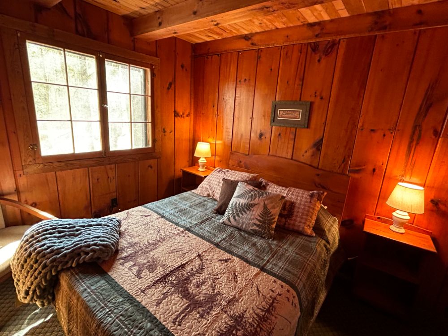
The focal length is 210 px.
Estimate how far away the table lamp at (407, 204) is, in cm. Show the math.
Endpoints: (402, 181), (402, 233)
Actual size ≈ 39.1 cm
Size in pixels = 233 - 181 = 52 px
Depth = focal length * actual size / size in pixels = 210 * 39.1 / 52 = 157.9 cm
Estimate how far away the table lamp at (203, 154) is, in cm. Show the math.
Endpoints: (207, 142), (199, 171)
Actual size ≈ 40.0 cm
Size in pixels = sqrt((207 - 199)^2 + (171 - 142)^2) = 30 px
Depth = focal length * actual size / size in pixels = 210 * 40.0 / 30 = 280.0 cm
